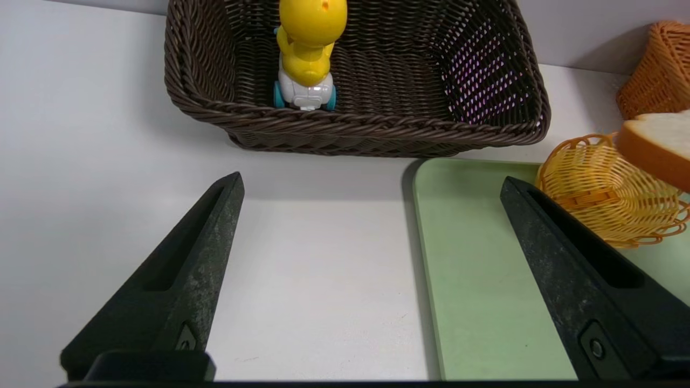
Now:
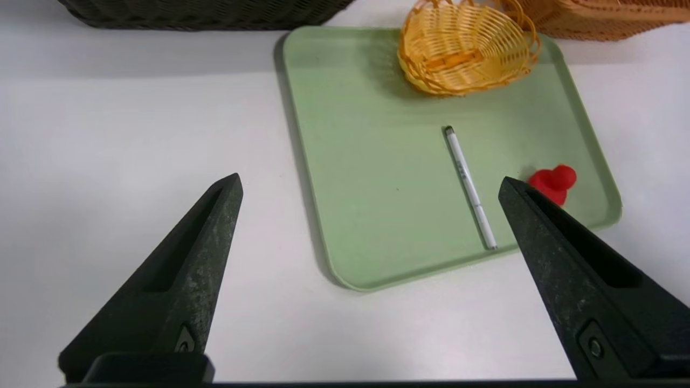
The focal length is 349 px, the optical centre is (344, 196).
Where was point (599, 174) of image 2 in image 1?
out of view
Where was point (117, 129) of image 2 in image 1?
[252, 250]
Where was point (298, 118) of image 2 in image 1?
[425, 254]
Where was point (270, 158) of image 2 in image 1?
[393, 294]
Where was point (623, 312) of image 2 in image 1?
on the gripper
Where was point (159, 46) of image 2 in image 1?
[298, 168]
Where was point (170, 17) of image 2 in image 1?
[316, 146]
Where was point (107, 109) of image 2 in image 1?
[246, 229]
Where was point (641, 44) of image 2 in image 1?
out of view
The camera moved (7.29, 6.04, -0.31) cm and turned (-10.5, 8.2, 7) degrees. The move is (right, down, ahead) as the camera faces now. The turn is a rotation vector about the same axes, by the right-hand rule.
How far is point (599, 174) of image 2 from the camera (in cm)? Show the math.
Match in image 1: out of view, so can't triangulate
Depth ≈ 43.8 cm
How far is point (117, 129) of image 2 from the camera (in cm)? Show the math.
Match in image 1: (252, 250)
Lens distortion: small
With the camera's turn undone = (252, 250) rotated by (10.5, -8.2, -7) degrees = (202, 201)
Disparity in x = 202 - 117 = 85 px
Pixels from centre = 202 - 344 = -142 px
Depth = (focal length * move right - pixels from centre * move ahead) / disparity = (349 * 7.29 - (-142) * (-0.31)) / 85 = (2544.21 - 44.02) / 85 = 2500.19 / 85 = 29.4 cm
